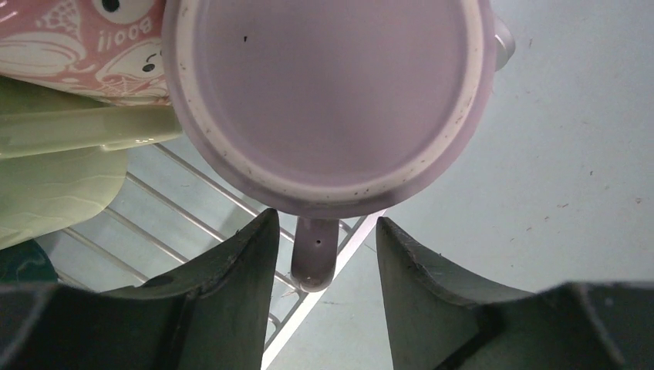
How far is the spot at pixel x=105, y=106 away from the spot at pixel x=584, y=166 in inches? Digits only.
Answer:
11.9
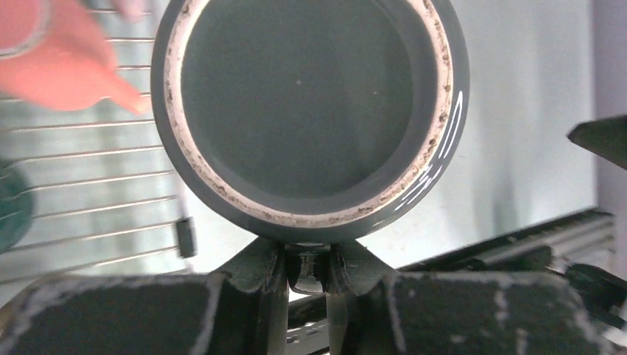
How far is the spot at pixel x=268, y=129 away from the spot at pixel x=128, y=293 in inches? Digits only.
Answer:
2.3
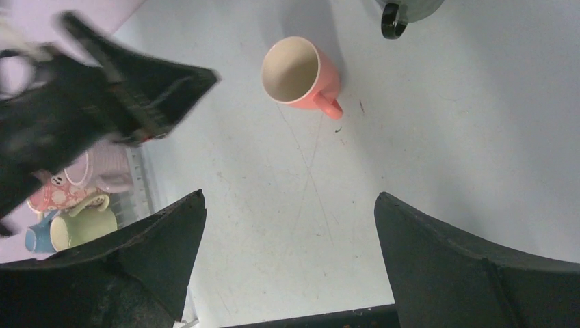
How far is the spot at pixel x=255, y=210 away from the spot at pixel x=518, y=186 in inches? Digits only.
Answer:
14.5
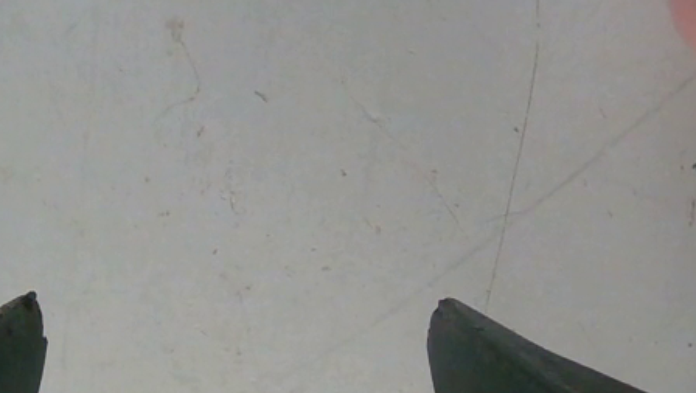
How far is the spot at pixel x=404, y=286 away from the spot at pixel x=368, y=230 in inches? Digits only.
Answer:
1.2
